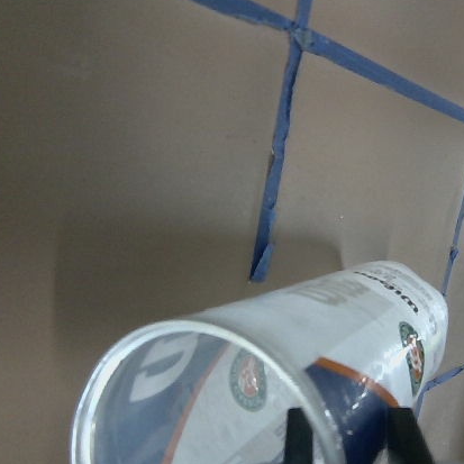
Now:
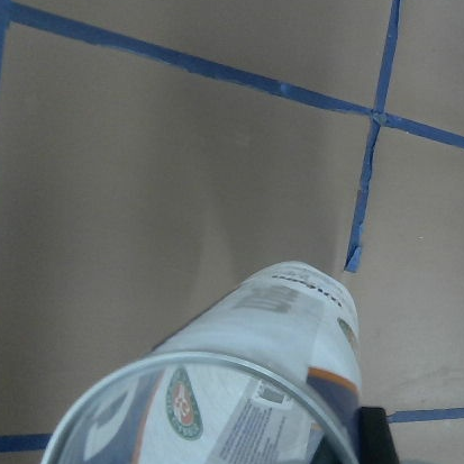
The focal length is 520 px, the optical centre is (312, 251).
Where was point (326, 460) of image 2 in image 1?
on the gripper
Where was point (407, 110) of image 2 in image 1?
[335, 28]
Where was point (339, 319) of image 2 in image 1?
moved
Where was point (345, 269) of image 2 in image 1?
[250, 278]
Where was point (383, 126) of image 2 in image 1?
[306, 51]
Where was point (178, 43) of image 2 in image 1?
out of view
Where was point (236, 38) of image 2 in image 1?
out of view
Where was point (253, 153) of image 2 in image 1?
[98, 92]
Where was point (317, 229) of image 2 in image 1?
[212, 224]
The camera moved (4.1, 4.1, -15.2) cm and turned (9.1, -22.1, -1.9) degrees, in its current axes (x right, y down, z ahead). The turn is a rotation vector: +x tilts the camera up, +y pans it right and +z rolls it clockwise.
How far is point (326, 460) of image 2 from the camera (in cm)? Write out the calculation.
Match in image 1: it moves with the camera, so can't triangulate
Estimated depth ≈ 12.7 cm
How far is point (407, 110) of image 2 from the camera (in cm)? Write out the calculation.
Match in image 1: (335, 28)
Lens distortion: small
Corrected for the turn = (335, 28) rotated by (-9.1, 22.1, 1.9) degrees = (550, 109)
Parallax in x = 550 - 407 = 143 px
Pixels from centre = 550 - 312 = 238 px
Depth = (focal length * move right - pixels from centre * move ahead) / parallax = (520 * 4.1 - 238 * (-15.2)) / 143 = (2132 - (-3617.6)) / 143 = 5749.6 / 143 = 40.2 cm
